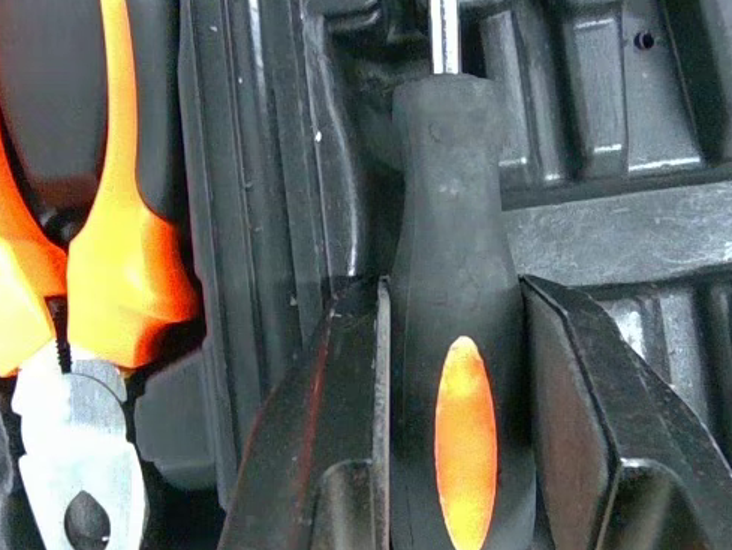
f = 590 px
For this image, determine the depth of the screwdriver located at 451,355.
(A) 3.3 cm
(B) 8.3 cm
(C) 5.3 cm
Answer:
B
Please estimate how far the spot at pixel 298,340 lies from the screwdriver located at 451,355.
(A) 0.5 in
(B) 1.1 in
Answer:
B
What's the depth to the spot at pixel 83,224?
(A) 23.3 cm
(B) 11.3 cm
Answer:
B
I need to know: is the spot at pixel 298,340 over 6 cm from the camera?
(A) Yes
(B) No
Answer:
A
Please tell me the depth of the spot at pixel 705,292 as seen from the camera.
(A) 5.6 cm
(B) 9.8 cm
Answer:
B
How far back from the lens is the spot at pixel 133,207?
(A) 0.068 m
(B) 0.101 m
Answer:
B
